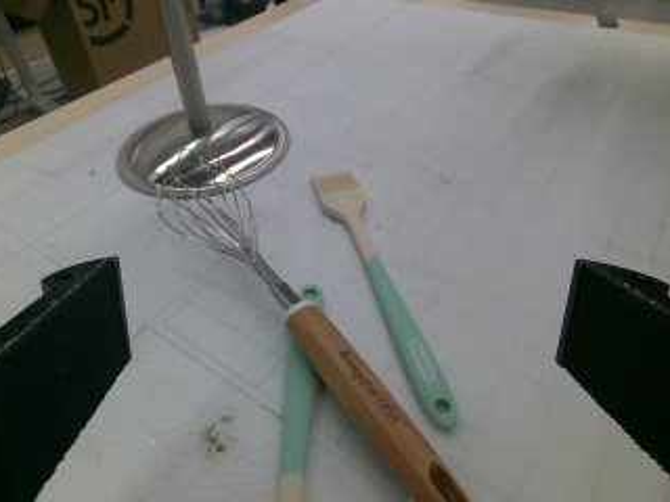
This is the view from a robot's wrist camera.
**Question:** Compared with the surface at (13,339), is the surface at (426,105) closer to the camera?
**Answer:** no

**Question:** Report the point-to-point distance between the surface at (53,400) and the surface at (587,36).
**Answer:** 64.1 cm

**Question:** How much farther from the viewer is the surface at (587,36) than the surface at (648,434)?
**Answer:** 46.5 cm

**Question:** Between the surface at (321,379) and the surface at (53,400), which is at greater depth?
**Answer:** the surface at (321,379)

